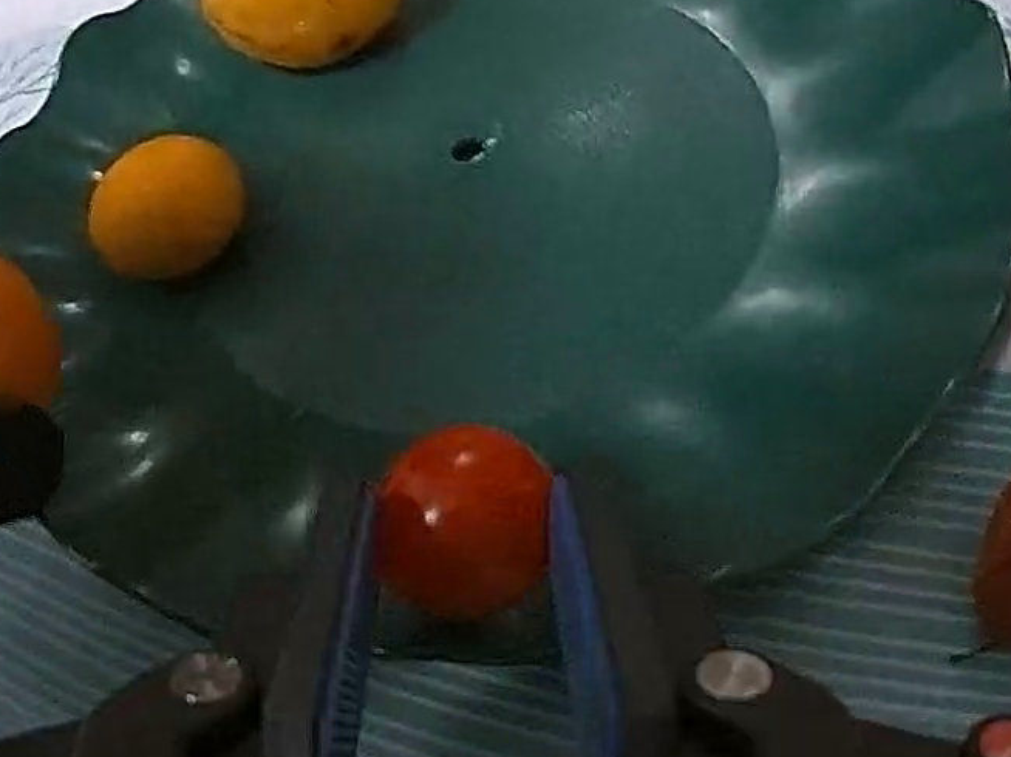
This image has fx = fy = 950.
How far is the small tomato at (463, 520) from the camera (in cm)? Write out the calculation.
Actual size ≈ 2.7 cm
Edges: (461, 620), (466, 426)
Apparent size = √((466 - 461)² + (620 - 426)²) = 194 px
Distance from the camera = focal length · actual size / apparent size = 950 · 2.7 / 194 = 13.2 cm
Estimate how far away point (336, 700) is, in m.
0.081
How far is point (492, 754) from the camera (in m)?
0.139
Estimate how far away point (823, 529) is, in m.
0.126
